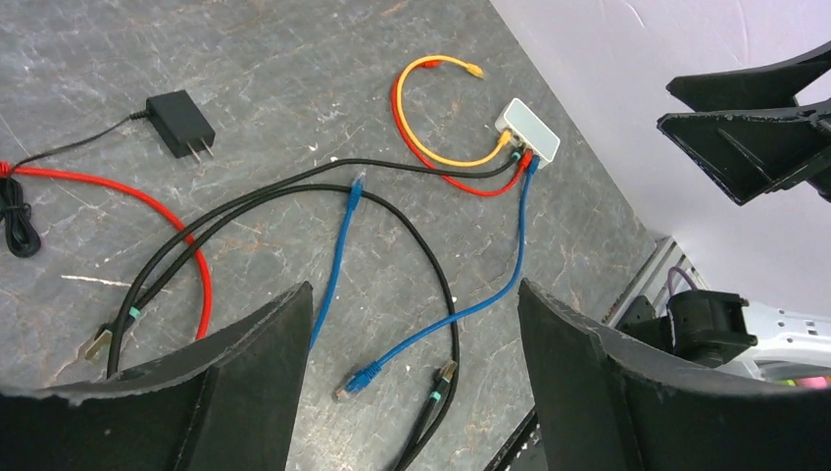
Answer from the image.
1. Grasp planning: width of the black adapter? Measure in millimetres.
38
